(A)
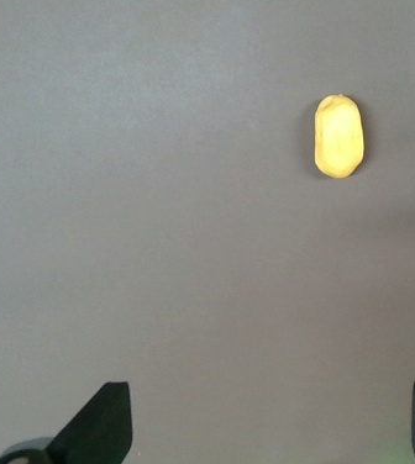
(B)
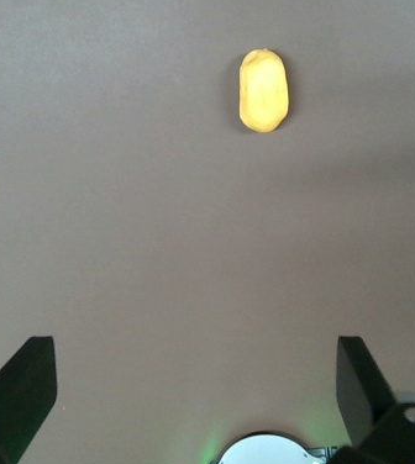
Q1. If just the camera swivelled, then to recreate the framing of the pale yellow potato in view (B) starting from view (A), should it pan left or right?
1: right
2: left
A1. 1

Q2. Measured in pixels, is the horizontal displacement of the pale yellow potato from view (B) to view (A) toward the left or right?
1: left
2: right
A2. 2

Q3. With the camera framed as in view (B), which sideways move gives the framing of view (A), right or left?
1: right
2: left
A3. 2

